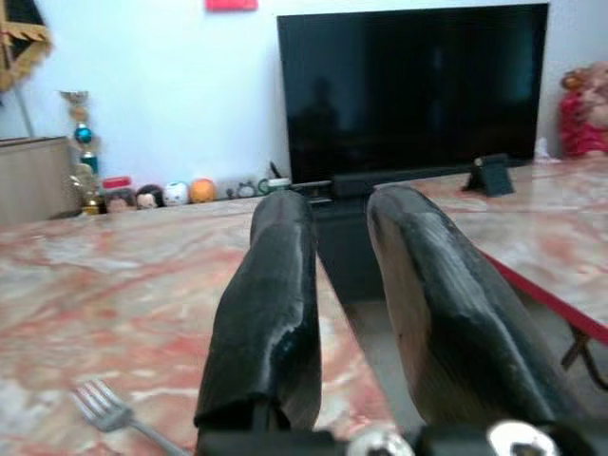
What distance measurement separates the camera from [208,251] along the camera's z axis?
0.617 metres

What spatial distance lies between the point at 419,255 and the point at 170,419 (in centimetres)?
28.3

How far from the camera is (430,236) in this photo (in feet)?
0.231

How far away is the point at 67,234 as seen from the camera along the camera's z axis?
2.596 feet

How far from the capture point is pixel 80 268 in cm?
59.0

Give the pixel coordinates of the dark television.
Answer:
(410, 90)

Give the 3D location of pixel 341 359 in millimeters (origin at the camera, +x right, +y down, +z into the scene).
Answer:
(36, 122, 331)

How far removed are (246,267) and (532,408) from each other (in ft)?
0.170

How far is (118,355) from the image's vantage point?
1.193 ft

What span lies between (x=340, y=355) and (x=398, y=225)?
11.25 inches

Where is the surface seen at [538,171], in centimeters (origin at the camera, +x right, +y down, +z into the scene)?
(59.8, -12.2, 94.2)

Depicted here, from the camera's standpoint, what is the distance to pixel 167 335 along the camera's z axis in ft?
1.280

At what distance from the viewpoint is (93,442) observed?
0.880ft

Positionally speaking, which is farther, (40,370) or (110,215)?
(110,215)

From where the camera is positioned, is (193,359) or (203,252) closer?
(193,359)

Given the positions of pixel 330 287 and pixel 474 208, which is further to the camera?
pixel 474 208

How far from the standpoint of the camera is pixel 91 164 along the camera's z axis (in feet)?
4.859

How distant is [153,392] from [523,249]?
48.6 centimetres
